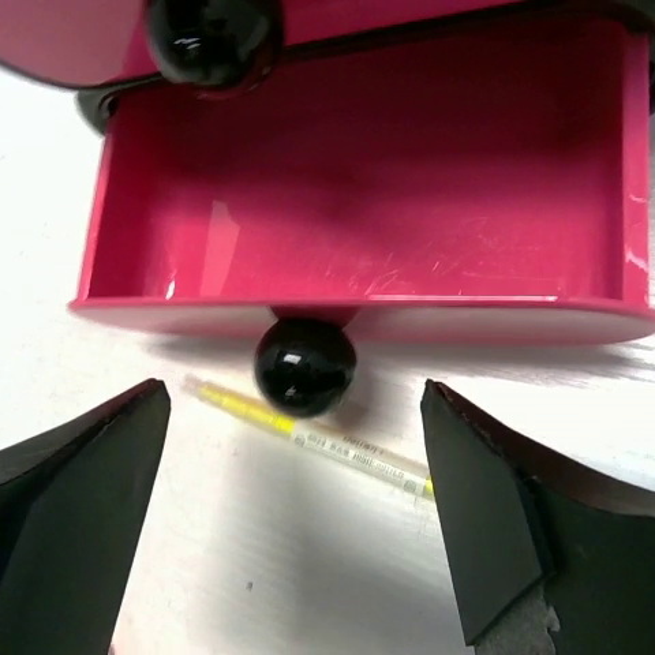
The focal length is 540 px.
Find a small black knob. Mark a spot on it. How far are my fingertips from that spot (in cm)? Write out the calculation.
Where the fingertips would meet: pixel (294, 395), depth ≈ 14.9 cm
Small black knob: pixel (306, 358), depth ≈ 14.7 cm
Forward = object depth - fingertip depth = 14.7 - 14.9 = -0.2 cm
Right of the fingertips ≈ 0.3 cm
Down from the fingertips ≈ -1.0 cm
Total distance = √(forward² + right² + down²) = √((-0.2)² + 0.3² + (-1.0)²) = 1.1 cm
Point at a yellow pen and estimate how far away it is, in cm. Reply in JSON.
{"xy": [314, 437], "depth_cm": 18.8}
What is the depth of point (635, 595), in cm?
5.6
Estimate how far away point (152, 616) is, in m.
0.202
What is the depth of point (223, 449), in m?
0.203
